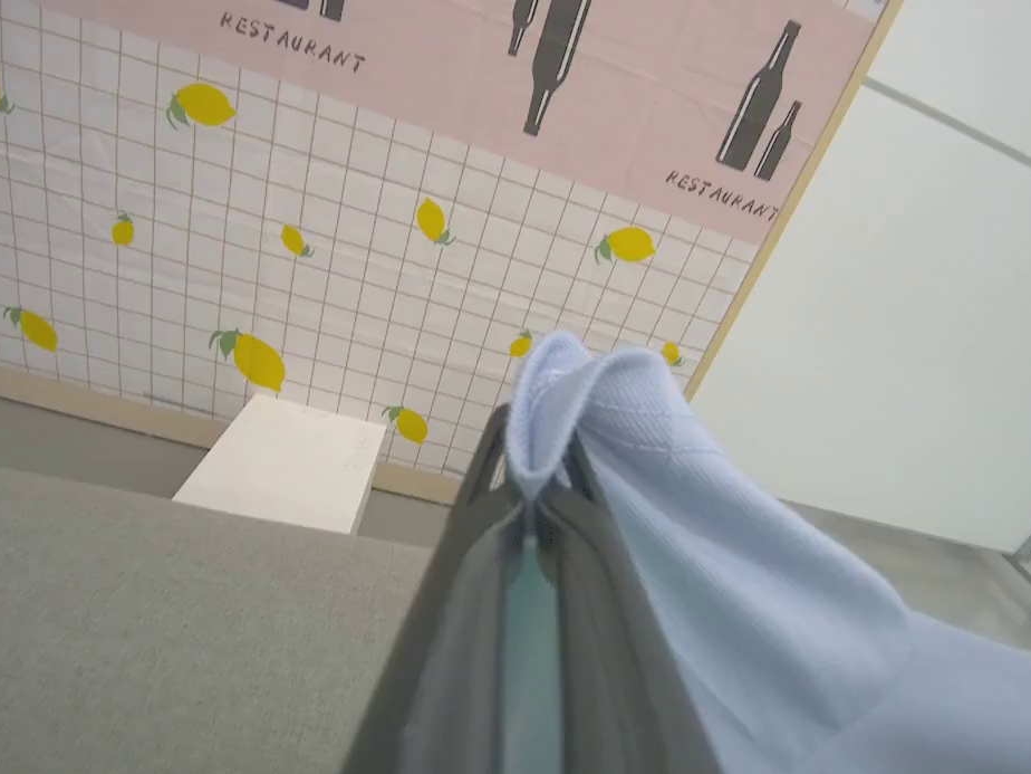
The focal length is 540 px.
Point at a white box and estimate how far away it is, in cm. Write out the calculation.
Location: (281, 464)
Opposite edges: (213, 445), (370, 484)
Size in the image = √((370 - 213)² + (484 - 445)²) = 162 px
Physical size ≈ 22.7 cm
Depth = focal length × physical size / size in the image = 540 × 22.7 / 162 = 75.7 cm
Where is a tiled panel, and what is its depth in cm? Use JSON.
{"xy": [131, 222], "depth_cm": 74.6}
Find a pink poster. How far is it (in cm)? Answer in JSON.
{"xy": [600, 77], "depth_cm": 67.3}
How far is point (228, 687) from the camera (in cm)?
30.0
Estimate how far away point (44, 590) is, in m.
0.32
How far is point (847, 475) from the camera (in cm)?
121.7
